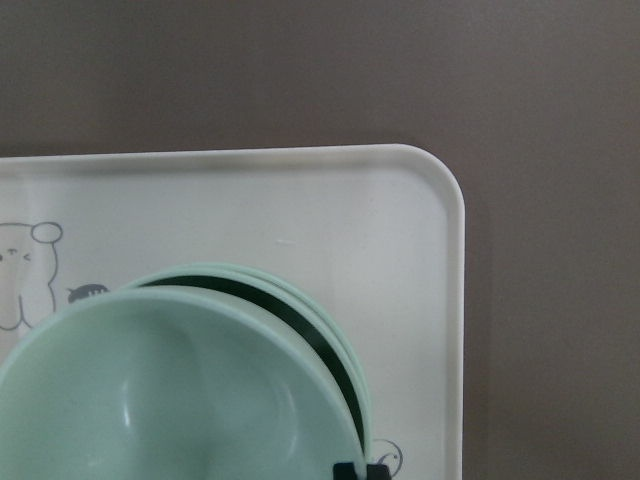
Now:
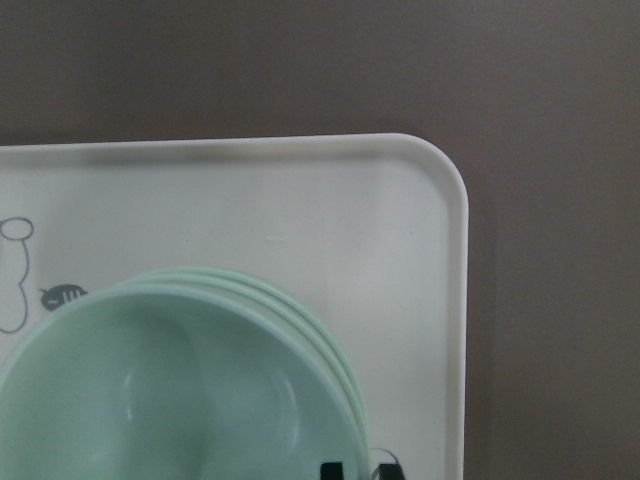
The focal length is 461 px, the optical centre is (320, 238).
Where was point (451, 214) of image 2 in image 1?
[449, 219]
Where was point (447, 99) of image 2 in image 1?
[445, 112]
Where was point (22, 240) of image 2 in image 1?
[52, 243]
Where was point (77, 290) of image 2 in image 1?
[102, 289]
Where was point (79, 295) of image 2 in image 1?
[104, 294]
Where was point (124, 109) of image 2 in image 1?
[146, 122]
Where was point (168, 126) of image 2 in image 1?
[186, 138]
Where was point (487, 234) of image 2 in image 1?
[483, 237]
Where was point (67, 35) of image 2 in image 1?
[94, 54]
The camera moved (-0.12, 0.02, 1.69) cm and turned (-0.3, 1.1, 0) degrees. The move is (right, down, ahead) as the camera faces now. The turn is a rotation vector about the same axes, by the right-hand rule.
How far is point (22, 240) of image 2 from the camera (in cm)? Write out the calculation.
In image 1: (52, 243)
Lens distortion: small
Corrected for the turn = (52, 243) rotated by (0.3, -1.1, 0) degrees = (40, 241)
Parallax in x = 40 - 22 = 18 px
Pixels from centre = 40 - 320 = -280 px
Depth = (focal length × move right - pixels from centre × move ahead) / parallax = (461 × (-0.12) - (-280) × 1.69) / 18 = (-55.32 - (-473.2)) / 18 = 417.88 / 18 = 23.2 cm
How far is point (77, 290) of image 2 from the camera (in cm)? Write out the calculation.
In image 1: (102, 289)
Lens distortion: small
Corrected for the turn = (102, 289) rotated by (0.3, -1.1, 0) degrees = (91, 287)
Parallax in x = 91 - 77 = 14 px
Pixels from centre = 91 - 320 = -229 px
Depth = (focal length × move right - pixels from centre × move ahead) / parallax = (461 × (-0.12) - (-229) × 1.69) / 14 = (-55.32 - (-387.01)) / 14 = 331.69 / 14 = 23.7 cm
